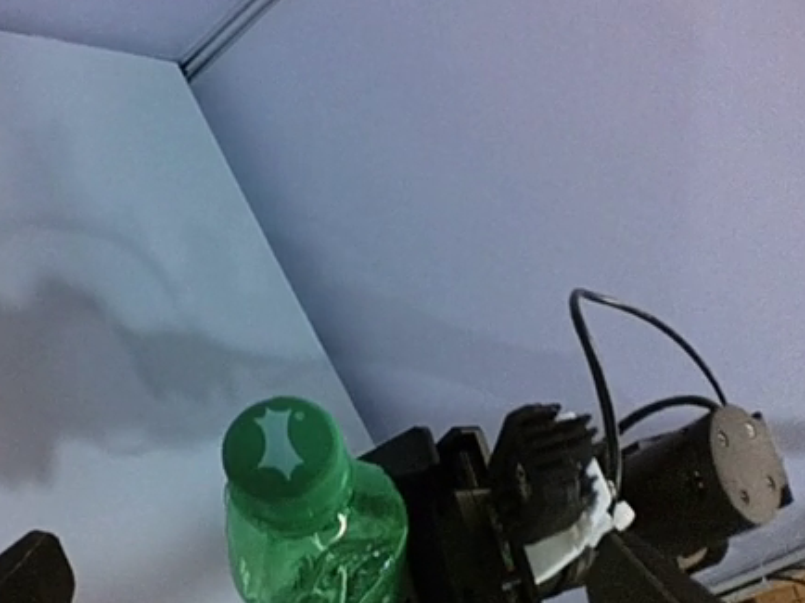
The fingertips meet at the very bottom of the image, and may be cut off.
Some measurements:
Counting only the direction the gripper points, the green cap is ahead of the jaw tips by 4.3 centimetres.
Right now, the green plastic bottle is 5.3 centimetres from the gripper tips.
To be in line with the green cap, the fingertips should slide 1.0 centimetres to the left.
